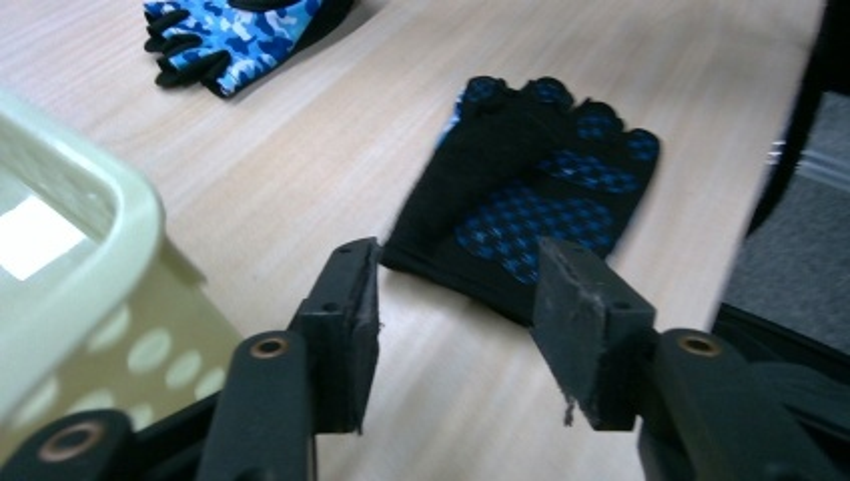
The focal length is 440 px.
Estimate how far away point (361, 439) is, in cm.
13.1
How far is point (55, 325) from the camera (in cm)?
6.3
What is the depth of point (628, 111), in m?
0.203
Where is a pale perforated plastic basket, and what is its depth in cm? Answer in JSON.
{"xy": [119, 341], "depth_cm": 8.2}
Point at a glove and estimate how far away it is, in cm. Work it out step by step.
Pixel: (538, 173)
Edges: (435, 153), (615, 247)
Size in pixels = sqrt((615 - 435)^2 + (247 - 153)^2) = 203 px
Physical size: about 7.4 cm
Distance from the camera = focal length * physical size / size in pixels = 440 * 7.4 / 203 = 16.0 cm
